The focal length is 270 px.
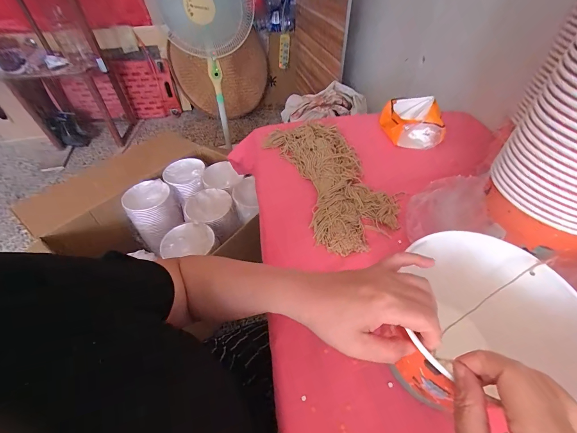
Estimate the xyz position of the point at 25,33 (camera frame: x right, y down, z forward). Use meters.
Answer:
(-1.715, -1.192, 1.767)

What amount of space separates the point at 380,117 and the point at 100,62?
1.920 metres

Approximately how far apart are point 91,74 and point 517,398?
8.345 feet

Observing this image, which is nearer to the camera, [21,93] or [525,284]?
[525,284]

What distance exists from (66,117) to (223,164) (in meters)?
1.708

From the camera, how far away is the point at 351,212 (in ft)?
1.572

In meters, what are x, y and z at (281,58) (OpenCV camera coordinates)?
(-0.059, -1.256, 2.145)

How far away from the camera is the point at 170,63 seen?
2.050 m

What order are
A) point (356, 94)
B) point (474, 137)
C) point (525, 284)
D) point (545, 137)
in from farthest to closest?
1. point (356, 94)
2. point (474, 137)
3. point (545, 137)
4. point (525, 284)

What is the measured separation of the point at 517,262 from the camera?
0.279 metres

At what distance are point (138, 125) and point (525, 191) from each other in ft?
8.536

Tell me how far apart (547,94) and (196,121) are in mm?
2323

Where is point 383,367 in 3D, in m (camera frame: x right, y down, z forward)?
(0.116, 0.183, 0.328)

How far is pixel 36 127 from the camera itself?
198.0 centimetres

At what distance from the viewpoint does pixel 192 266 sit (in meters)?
0.345

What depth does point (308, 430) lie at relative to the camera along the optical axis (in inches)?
11.52

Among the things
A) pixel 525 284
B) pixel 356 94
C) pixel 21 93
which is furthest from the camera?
pixel 21 93

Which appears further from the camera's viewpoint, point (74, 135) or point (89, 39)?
point (74, 135)

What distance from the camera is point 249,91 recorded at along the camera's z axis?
2.346m

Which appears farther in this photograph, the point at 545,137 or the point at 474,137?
the point at 474,137

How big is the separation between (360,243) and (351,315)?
23.0 centimetres

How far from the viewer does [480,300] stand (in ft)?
1.042

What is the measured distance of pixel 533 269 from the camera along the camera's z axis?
0.275 m
